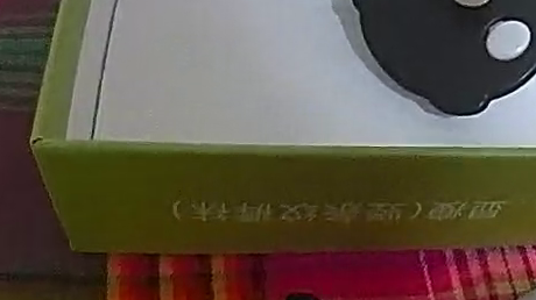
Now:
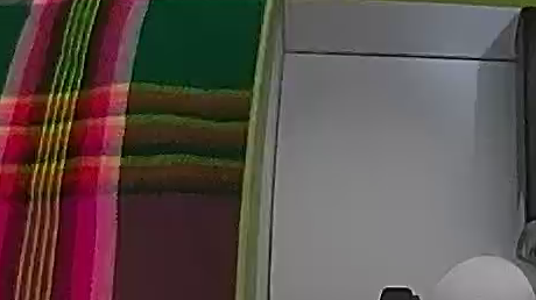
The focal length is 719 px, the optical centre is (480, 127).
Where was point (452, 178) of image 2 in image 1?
out of view
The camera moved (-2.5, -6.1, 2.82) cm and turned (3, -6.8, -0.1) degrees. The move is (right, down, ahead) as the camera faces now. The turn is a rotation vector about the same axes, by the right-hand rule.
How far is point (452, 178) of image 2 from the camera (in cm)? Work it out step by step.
Match in image 1: out of view, so can't triangulate
Estimated depth ≈ 16.9 cm
